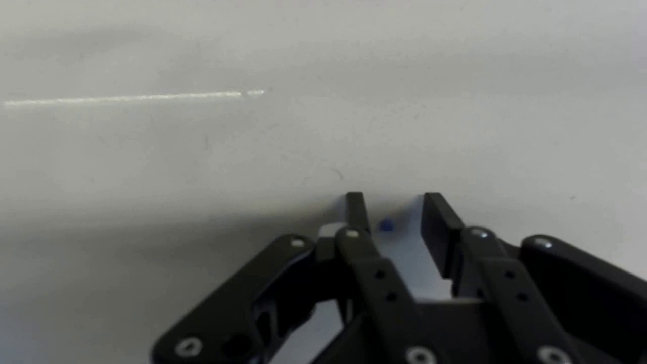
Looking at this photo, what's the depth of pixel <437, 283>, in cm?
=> It's 20.1 centimeters away.
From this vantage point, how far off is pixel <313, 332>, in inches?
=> Pixel <313, 332> sits about 8.2 inches away.
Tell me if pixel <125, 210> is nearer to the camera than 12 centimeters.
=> no
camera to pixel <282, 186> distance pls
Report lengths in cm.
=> It's roughly 17.8 centimeters from the lens.
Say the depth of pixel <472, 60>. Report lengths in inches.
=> The depth is 6.2 inches.
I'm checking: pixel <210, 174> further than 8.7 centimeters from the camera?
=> yes
